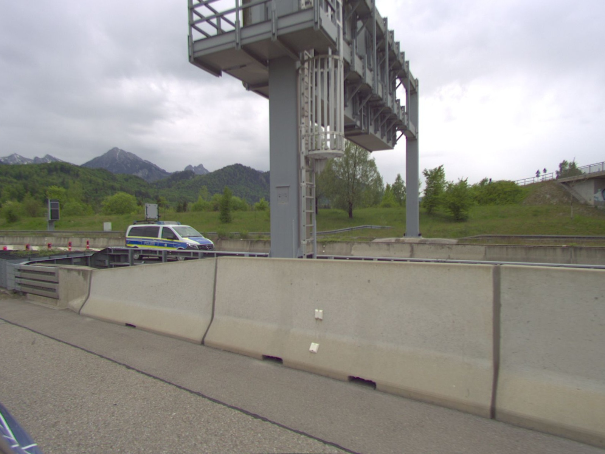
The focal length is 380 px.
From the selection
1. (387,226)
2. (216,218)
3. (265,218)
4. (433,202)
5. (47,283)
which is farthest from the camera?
(216,218)

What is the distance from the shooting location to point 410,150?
2107cm

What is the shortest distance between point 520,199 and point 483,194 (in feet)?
15.9

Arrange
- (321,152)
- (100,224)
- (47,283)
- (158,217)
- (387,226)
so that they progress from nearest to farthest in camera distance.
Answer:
(321,152)
(47,283)
(158,217)
(387,226)
(100,224)

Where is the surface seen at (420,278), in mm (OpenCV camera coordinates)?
(4042, 1715, 12977)

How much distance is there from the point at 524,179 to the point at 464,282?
6414 centimetres

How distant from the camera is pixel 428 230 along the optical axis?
38.8 metres

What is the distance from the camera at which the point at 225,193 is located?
5632 centimetres

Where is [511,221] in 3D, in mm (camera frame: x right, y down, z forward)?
(22694, -611, 41211)

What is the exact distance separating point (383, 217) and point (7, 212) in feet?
248

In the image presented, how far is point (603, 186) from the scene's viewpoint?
50235 mm

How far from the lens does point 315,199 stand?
786 cm

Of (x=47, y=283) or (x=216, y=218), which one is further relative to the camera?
(x=216, y=218)

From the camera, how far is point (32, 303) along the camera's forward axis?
8.42 m

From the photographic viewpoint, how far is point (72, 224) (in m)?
69.8

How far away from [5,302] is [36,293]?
2.13 feet

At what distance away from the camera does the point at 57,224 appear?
68.5 m

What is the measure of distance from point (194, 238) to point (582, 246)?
59.2 ft

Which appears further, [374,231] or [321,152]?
[374,231]

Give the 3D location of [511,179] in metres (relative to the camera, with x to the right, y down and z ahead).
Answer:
(33.42, -7.33, 60.66)

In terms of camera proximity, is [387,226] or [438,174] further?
[438,174]

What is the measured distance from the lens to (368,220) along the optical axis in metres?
49.9

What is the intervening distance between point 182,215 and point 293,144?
63065 mm
